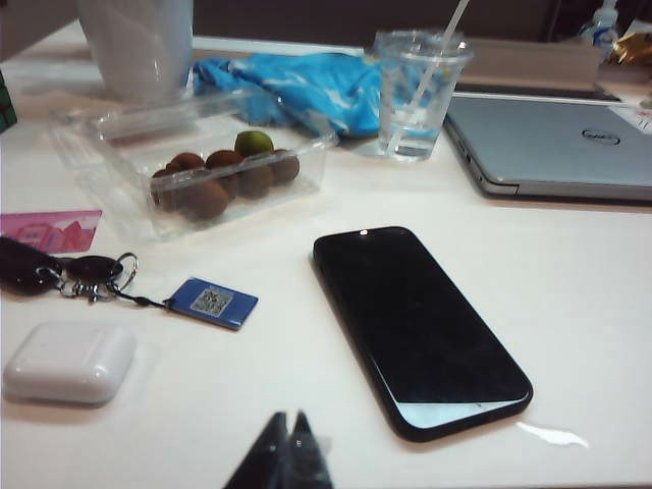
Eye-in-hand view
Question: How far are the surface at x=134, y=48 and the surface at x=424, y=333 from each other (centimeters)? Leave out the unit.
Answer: 43.2

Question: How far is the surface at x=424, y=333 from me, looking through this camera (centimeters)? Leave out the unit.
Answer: 27.3

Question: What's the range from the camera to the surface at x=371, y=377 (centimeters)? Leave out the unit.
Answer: 25.5

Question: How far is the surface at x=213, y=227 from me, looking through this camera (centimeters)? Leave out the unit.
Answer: 36.0

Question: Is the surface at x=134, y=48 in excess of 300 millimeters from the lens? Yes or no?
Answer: yes

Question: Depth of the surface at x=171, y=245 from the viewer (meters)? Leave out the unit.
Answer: 0.338

